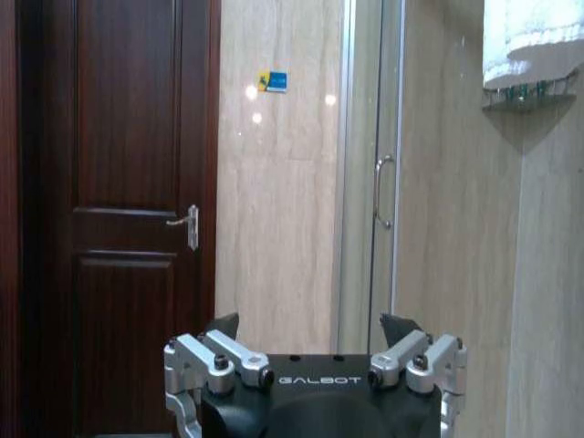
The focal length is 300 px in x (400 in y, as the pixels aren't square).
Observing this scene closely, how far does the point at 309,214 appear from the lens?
1278 mm

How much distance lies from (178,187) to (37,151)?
561mm

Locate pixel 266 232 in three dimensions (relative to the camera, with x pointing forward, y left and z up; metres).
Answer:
(1.261, 0.129, -0.034)

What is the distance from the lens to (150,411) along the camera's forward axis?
133.5cm

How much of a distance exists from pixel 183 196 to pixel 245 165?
0.305 meters

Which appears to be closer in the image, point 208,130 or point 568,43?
point 568,43

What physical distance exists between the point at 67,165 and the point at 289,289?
1.020 metres

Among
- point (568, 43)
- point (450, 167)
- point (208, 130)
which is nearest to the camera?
point (568, 43)

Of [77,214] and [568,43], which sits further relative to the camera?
[77,214]

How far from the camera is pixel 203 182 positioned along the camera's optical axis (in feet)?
3.980

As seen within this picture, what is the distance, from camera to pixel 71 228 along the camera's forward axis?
1.263 m

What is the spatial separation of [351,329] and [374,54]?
87.6cm

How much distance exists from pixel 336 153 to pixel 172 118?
724 millimetres

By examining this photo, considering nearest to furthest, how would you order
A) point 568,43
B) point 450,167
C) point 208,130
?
point 568,43
point 208,130
point 450,167

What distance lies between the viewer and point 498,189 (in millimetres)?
1376

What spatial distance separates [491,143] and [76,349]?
197.5 centimetres

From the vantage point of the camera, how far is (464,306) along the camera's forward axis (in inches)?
54.22

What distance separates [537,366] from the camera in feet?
4.061

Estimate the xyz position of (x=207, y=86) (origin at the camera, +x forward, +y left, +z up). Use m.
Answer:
(1.201, 0.363, 0.409)

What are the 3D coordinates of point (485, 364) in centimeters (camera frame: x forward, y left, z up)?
(139.7, -88.4, -50.5)

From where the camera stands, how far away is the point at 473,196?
1.364 metres

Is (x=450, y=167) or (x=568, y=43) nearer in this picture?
(x=568, y=43)

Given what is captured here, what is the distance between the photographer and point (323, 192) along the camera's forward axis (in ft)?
4.207
